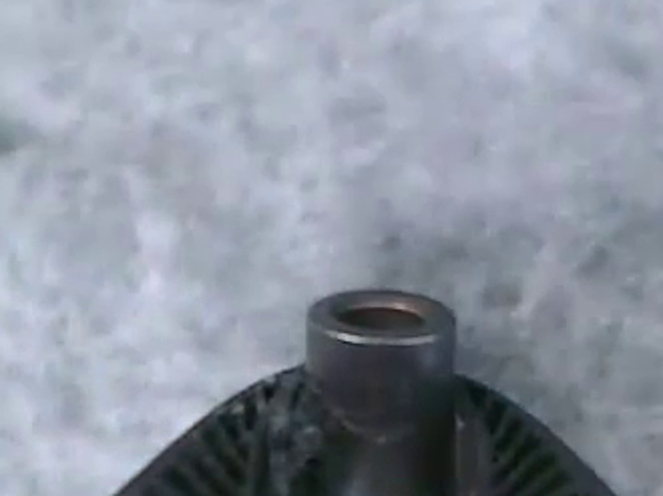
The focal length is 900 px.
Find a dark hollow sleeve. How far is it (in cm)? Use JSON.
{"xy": [380, 464], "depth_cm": 10.9}
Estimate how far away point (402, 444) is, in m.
0.109
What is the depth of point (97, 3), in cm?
11.6
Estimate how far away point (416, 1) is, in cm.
11.7
